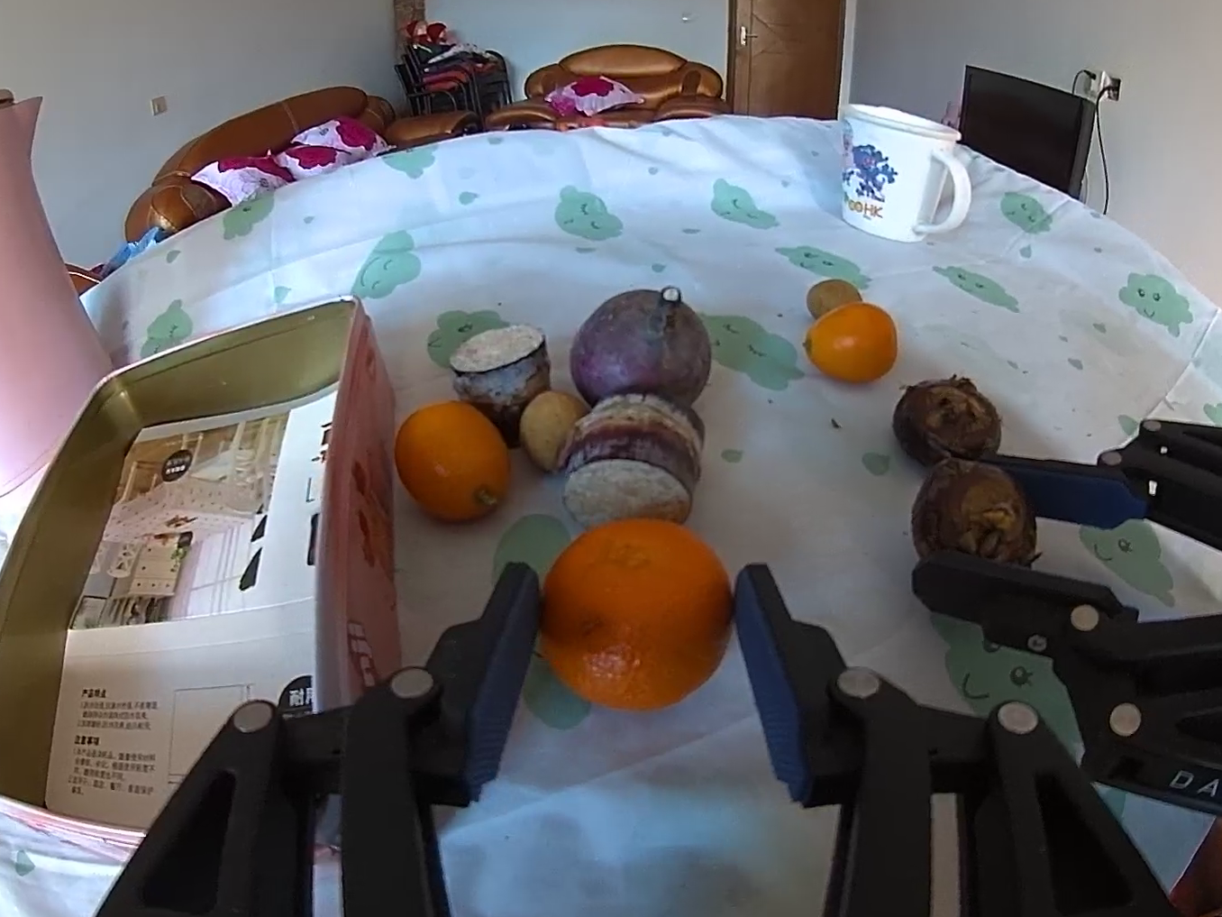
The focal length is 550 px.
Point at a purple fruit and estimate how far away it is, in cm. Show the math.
Position in the image: (643, 341)
Endpoints: (573, 344), (710, 348)
Apparent span = √((710 − 573)² + (348 − 344)²) = 137 px
Actual span ≈ 4.8 cm
Depth = focal length × actual span ÷ apparent span = 550 × 4.8 ÷ 137 = 19.3 cm
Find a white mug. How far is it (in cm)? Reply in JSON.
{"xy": [899, 158], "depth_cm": 32.5}
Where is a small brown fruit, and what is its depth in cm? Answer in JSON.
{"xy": [969, 508], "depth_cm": 12.2}
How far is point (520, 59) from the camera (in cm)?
342.5
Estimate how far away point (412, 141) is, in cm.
268.2
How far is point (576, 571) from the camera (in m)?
0.118
